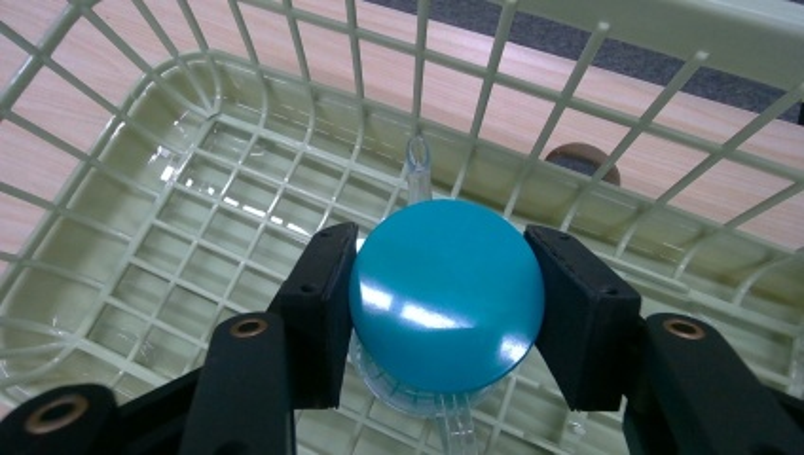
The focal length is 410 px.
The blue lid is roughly 1.4 inches across.
